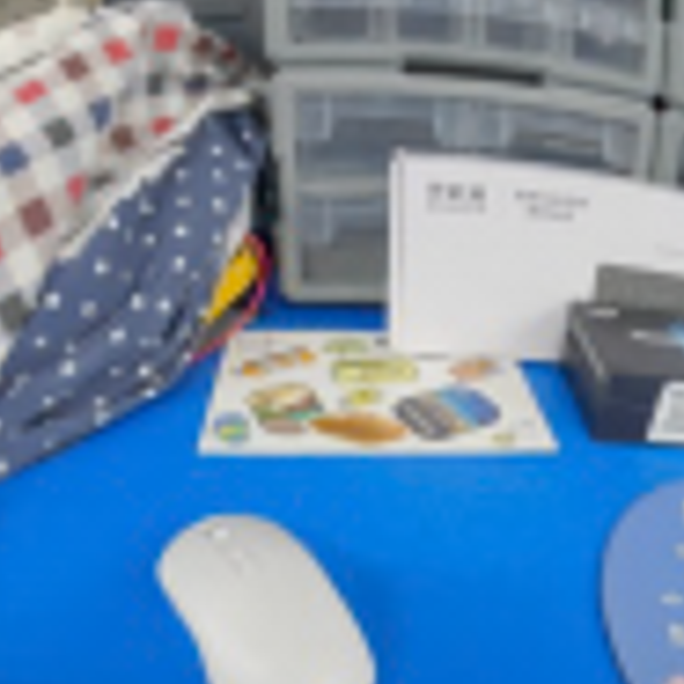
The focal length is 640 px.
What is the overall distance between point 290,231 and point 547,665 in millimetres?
353

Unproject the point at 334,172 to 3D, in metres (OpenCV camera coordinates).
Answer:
(-0.004, -0.125, 0.462)

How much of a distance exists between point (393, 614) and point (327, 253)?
29.8cm

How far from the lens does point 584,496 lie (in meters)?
0.33

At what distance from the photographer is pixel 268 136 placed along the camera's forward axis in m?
0.47

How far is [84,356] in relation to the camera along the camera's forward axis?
353 mm

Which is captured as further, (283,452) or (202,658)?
(283,452)

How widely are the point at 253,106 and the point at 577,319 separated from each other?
10.95 inches

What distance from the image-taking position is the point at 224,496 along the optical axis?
326 mm

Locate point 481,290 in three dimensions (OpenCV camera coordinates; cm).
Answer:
(9.4, -3.7, 43.0)

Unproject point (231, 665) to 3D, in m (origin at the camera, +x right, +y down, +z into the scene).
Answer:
(-0.041, 0.119, 0.216)

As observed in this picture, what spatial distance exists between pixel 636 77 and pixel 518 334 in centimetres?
22.2

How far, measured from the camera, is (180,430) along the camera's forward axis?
0.38 m

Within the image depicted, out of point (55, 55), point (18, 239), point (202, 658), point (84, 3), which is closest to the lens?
point (202, 658)

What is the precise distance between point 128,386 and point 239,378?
0.08 meters

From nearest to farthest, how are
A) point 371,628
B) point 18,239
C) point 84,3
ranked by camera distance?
point 371,628
point 18,239
point 84,3

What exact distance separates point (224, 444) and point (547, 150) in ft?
1.02

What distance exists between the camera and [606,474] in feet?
1.14

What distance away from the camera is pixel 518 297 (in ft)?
1.41

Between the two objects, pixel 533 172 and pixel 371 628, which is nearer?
pixel 371 628

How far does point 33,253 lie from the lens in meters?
0.33

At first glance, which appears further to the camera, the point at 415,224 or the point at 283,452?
the point at 415,224

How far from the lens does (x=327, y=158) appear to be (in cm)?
45.7
